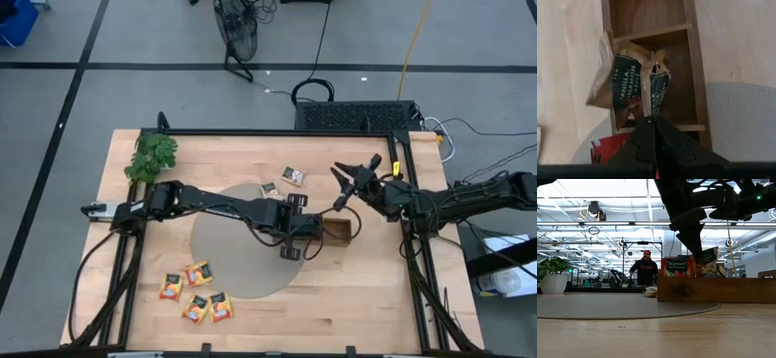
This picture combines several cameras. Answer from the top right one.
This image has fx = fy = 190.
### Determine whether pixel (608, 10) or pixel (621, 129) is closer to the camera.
Pixel (621, 129).

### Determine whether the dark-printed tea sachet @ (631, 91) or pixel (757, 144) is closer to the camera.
The dark-printed tea sachet @ (631, 91).

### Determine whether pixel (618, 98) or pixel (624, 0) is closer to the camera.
Pixel (618, 98).

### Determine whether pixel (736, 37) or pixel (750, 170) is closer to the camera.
Pixel (750, 170).

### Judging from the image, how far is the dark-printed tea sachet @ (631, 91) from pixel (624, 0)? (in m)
About 0.125 metres.

